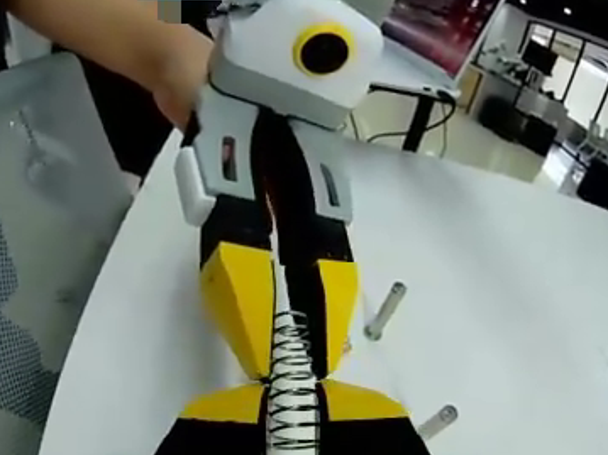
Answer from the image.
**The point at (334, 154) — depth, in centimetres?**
18.5 cm

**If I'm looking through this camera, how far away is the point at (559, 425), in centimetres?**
23.4 cm

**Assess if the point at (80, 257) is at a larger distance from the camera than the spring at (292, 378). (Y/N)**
Y

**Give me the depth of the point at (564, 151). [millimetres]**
4520 mm

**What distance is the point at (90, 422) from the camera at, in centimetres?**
16.9 cm

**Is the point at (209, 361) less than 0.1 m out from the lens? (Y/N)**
N

